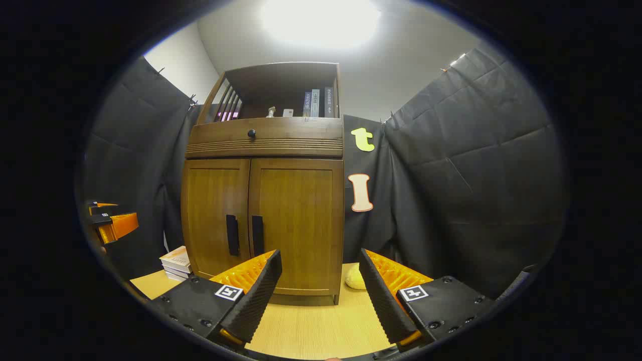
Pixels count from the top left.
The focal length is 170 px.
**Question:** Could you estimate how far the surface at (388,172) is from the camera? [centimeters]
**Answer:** 129.3 cm

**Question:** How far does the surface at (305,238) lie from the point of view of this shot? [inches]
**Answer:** 17.5 in

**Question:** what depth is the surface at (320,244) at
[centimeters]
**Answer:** 44.7 cm

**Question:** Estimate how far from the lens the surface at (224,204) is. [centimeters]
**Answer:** 42.9 cm

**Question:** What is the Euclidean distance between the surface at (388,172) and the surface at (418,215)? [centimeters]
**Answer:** 52.0 cm

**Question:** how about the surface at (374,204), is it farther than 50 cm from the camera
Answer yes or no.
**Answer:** Yes

